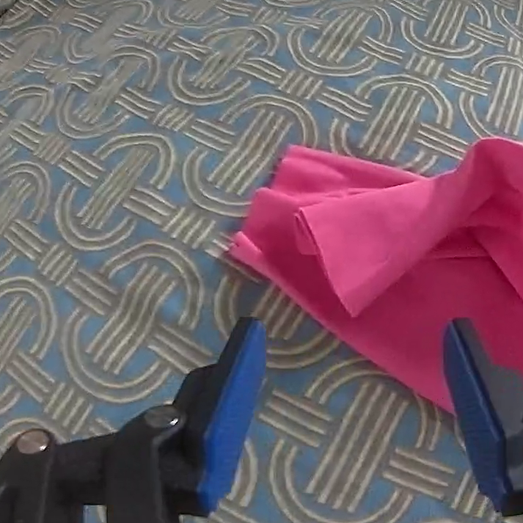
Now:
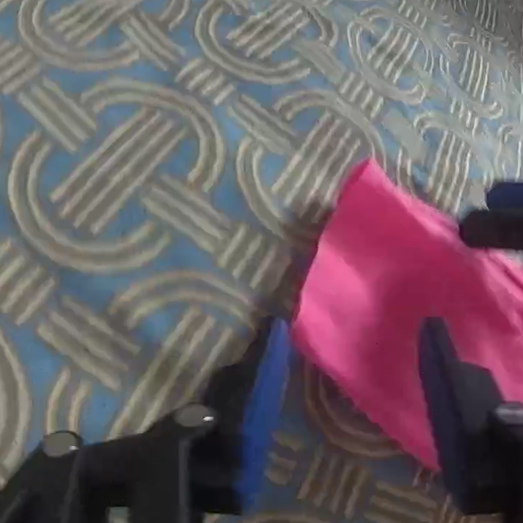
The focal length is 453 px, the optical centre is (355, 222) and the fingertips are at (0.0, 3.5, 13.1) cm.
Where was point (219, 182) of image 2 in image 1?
[169, 181]
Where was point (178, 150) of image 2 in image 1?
[148, 169]
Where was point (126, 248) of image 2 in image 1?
[114, 233]
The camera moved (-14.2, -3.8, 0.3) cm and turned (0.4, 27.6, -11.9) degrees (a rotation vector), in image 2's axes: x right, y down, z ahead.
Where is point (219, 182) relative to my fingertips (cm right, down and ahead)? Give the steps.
Match in image 1: (169, 181)
Lens distortion: noticeable, but triangulation still works here
Corrected for the turn = (169, 181) rotated by (-0.4, -27.6, 11.9) degrees = (-159, 85)
Disparity in x = -159 - 219 = -378 px
Pixels from centre = -159 - 355 = -514 px
Depth = (focal length * move right - pixels from centre * move ahead) / disparity = (453 * (-14.2) - (-514) * 0.3) / (-378) = (-6432.6 - (-154.2)) / (-378) = -6278.4 / (-378) = 16.6 cm
Right of the camera = (x - centre x) * depth / focal length = (219 - 355) * 16.6 / 453 = -5.0 cm
Down from the camera = (y - centre y) * depth / focal length = (182 - 222) * 16.6 / 453 = -1.5 cm
From the fingertips = (right, down, depth) - fingertips = (-5.0, -1.5, 16.6) - (0.0, 3.5, 13.1) = (-5.0, -5.0, 3.5) cm
Would the fingertips close on that exact spot? no
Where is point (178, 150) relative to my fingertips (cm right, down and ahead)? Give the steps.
Match in image 1: (148, 169)
Lens distortion: noticeable, but triangulation still works here
Corrected for the turn = (148, 169) rotated by (-0.4, -27.6, 11.9) degrees = (-197, 57)
Disparity in x = -197 - 178 = -375 px
Pixels from centre = -197 - 355 = -552 px
Depth = (focal length * move right - pixels from centre * move ahead) / disparity = (453 * (-14.2) - (-552) * 0.3) / (-375) = (-6432.6 - (-165.6)) / (-375) = -6267 / (-375) = 16.7 cm
Right of the camera: about -7.0 cm
Down from the camera: about -2.8 cm
From the fingertips = (right, down, depth) - fingertips = (-7.0, -2.8, 16.7) - (0.0, 3.5, 13.1) = (-7.0, -6.3, 3.6) cm
Would the fingertips close on that exact spot? no
